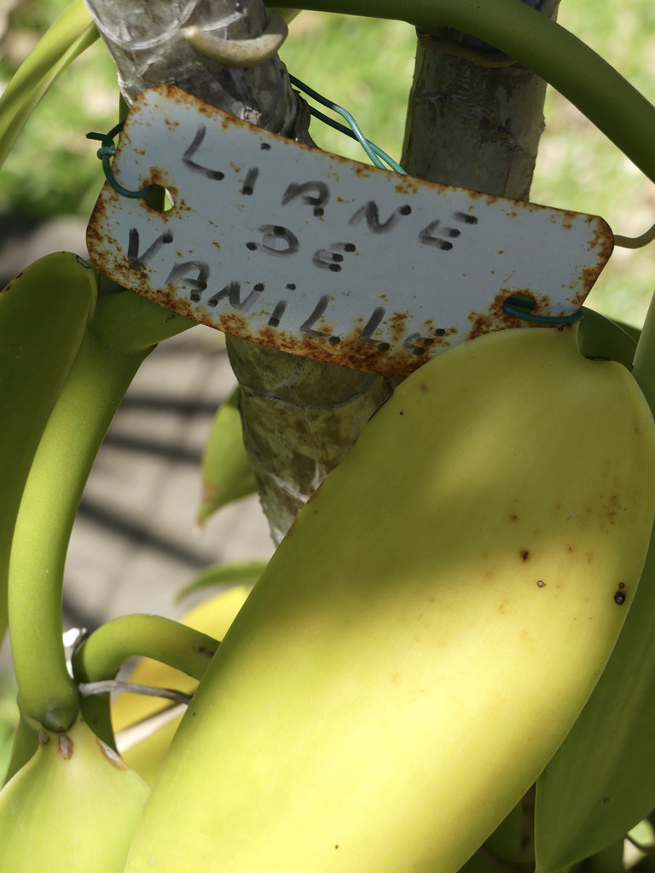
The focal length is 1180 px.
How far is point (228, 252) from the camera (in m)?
0.214
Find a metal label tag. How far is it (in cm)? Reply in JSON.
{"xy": [323, 243], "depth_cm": 21.2}
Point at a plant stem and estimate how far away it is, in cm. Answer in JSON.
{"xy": [65, 491], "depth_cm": 23.1}
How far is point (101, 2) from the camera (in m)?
0.191
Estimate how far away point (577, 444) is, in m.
0.211
